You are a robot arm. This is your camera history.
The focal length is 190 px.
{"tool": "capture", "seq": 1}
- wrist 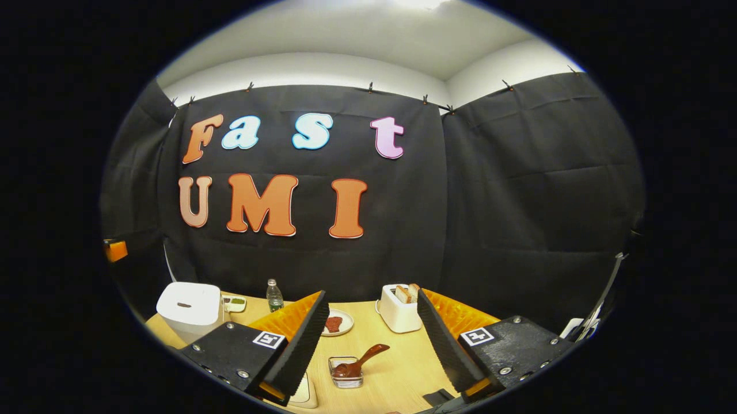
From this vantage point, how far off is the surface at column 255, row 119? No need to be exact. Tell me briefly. Approximately 0.71 meters.
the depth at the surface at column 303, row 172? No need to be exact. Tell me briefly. Its depth is about 0.79 meters.
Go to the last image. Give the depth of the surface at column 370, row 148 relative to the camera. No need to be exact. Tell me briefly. 0.88 meters or so.
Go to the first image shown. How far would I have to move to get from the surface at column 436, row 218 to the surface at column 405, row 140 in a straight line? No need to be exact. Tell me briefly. approx 0.52 meters
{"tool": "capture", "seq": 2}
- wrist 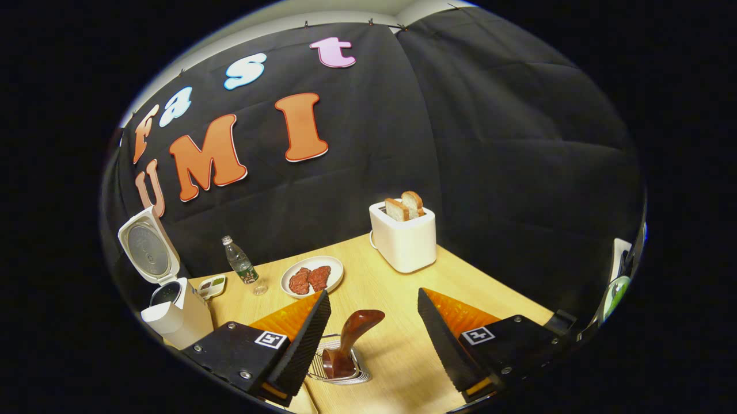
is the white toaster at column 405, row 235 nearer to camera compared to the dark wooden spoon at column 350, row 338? No
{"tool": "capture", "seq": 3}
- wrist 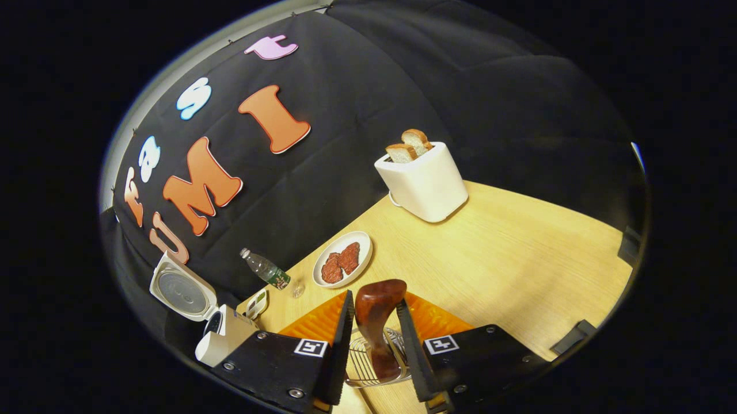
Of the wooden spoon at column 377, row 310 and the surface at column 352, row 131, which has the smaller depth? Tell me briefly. That's the wooden spoon at column 377, row 310.
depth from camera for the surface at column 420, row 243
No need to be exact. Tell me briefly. Its depth is about 0.36 meters.
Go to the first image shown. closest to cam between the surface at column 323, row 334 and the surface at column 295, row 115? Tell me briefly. That's the surface at column 323, row 334.
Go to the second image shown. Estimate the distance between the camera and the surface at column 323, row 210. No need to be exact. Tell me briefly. I'd say 0.69 meters.
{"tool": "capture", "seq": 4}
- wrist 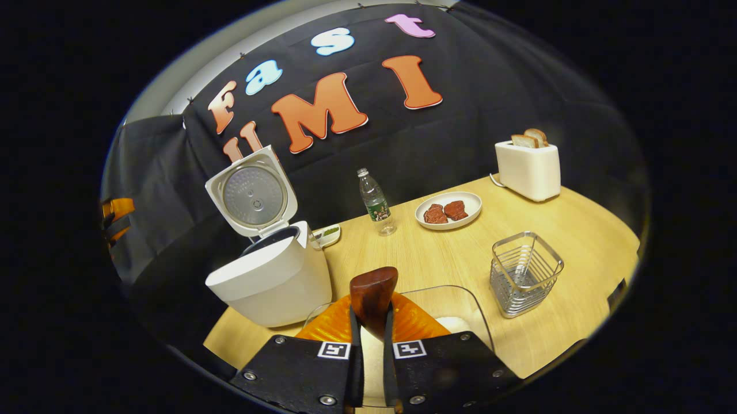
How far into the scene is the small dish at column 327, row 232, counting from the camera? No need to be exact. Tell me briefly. Roughly 0.72 meters from the viewpoint.
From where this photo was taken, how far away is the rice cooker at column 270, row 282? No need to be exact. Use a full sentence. The camera is 0.25 meters from the rice cooker at column 270, row 282.
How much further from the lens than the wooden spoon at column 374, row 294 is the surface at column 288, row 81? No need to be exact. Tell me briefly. Depth difference is 0.46 meters.
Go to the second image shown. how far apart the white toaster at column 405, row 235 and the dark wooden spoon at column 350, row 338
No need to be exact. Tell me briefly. Somewhere around 0.28 meters.
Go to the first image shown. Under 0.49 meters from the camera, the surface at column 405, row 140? No
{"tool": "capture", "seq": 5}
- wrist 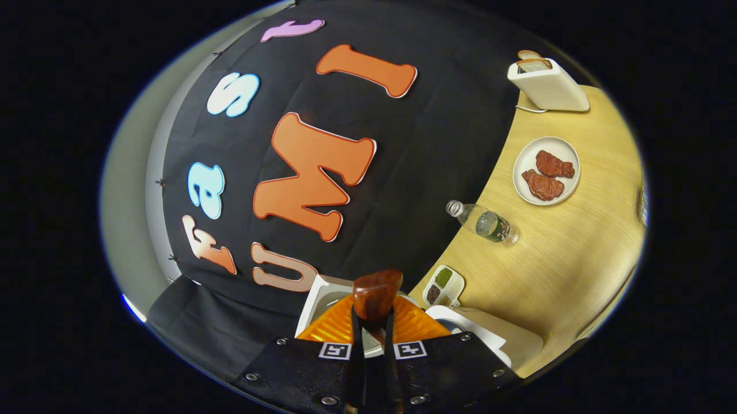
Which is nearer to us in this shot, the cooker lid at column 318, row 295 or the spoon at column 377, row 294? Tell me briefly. I'd say the spoon.
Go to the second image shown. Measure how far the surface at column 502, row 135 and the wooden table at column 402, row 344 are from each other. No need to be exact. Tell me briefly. My estimate is 0.72 meters.
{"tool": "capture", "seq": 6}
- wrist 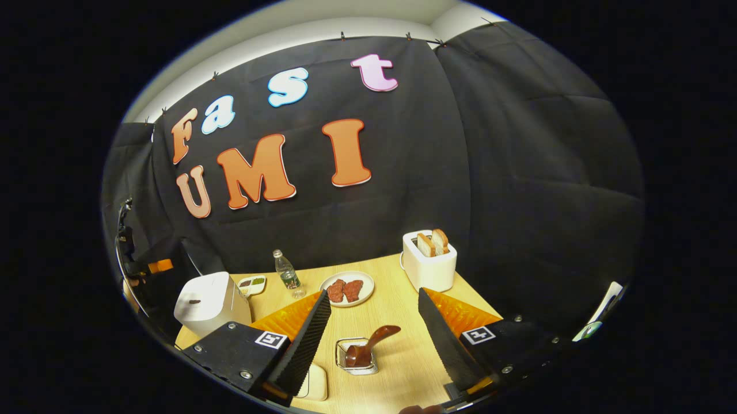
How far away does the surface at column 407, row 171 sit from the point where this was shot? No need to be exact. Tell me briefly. 0.75 meters or so.
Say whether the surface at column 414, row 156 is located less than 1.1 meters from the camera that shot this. Yes
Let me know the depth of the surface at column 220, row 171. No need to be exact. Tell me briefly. Estimated at 0.61 meters.
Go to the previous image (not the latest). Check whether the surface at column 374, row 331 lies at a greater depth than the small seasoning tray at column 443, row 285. No
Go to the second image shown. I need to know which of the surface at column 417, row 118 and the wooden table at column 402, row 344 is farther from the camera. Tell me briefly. The surface at column 417, row 118 is the farther one.
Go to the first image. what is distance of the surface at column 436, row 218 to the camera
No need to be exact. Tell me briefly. It's roughly 0.97 meters from the lens.
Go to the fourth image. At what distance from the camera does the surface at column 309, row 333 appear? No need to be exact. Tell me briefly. Somewhere near 0.07 meters.
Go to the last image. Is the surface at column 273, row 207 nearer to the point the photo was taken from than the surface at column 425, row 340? No
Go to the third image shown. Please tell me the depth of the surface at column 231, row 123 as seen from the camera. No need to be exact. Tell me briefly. Somewhere near 0.44 meters.
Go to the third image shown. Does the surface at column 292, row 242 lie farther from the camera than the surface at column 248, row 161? Yes
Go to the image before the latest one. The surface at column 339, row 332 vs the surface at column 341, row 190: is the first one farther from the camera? No
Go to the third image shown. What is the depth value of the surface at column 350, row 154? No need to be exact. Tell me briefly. The surface at column 350, row 154 sits about 0.63 meters away.
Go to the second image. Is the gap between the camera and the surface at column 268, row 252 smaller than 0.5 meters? No
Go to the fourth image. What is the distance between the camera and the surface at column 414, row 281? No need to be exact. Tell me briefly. I'd say 0.32 meters.
